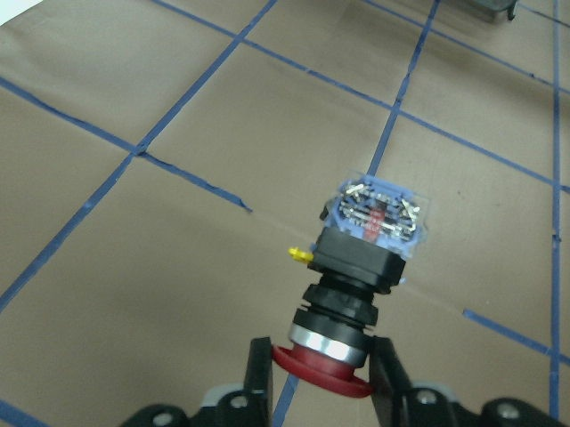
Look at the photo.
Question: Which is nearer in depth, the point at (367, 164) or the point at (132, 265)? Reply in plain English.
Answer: Going with the point at (132, 265).

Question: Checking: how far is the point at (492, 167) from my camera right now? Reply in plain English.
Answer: About 54.6 cm from the camera.

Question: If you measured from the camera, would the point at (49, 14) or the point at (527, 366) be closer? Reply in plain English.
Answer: The point at (527, 366), by the look of it.

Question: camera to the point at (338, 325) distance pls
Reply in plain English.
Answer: I'd say 14.2 cm.

